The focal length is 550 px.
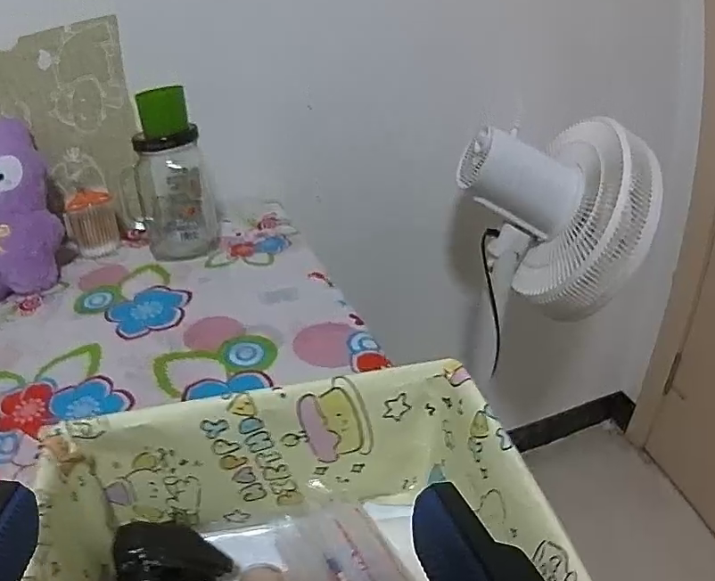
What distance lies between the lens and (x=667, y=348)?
1.168 metres

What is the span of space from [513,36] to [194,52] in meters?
0.481

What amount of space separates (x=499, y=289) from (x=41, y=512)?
68.3cm

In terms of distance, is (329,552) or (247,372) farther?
(247,372)

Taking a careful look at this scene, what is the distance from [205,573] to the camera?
8.79 inches

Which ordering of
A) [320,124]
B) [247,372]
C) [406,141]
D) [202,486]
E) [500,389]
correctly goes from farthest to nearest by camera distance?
[500,389]
[406,141]
[320,124]
[247,372]
[202,486]

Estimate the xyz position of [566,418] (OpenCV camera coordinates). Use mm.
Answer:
(547, 305, 1311)

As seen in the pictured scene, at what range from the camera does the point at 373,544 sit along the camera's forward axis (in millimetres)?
219

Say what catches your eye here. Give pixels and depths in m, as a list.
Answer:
- yellow box (318, 426): 0.253 m

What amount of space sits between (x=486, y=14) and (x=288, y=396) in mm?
721

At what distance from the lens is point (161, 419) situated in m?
0.229

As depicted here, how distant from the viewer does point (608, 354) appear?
1.232m

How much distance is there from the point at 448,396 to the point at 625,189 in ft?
1.588

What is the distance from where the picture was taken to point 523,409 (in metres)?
1.206

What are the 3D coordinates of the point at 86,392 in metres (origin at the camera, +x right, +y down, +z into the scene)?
(-0.213, 0.080, 0.392)

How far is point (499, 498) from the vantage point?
21.0 cm

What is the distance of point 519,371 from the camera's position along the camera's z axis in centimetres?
113.5

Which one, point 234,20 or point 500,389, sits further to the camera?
point 500,389
